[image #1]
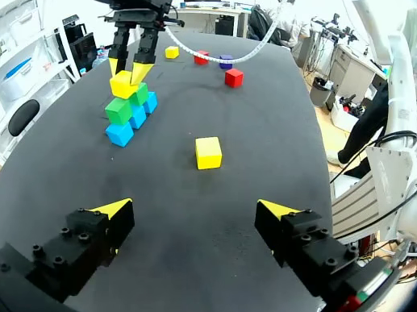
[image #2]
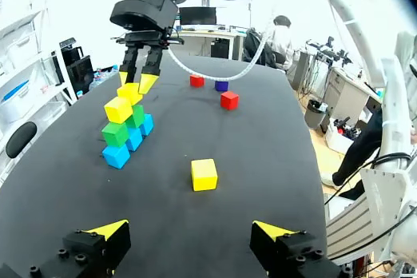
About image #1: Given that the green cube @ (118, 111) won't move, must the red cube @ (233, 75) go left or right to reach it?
left
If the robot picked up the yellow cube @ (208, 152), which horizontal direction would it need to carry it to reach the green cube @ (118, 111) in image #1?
left
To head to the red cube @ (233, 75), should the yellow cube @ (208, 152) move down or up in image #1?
up
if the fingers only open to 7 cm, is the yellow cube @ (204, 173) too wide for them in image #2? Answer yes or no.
no
